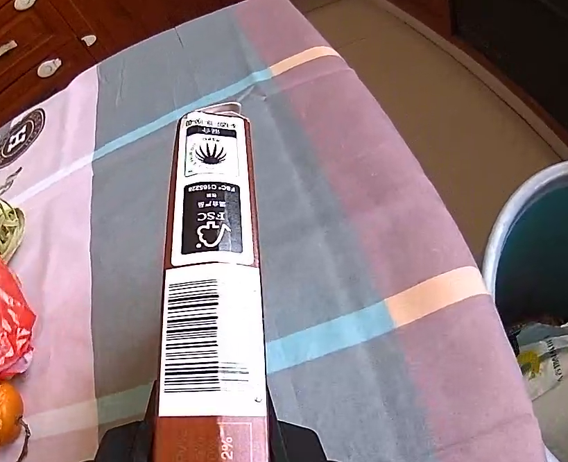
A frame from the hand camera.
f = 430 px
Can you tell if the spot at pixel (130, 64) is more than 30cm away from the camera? Yep
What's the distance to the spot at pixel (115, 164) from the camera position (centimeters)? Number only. 30.8
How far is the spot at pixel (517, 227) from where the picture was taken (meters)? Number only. 0.267
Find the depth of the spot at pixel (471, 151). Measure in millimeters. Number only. 837
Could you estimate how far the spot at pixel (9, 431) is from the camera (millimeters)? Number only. 185
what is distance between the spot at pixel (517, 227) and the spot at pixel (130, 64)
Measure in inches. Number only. 15.0
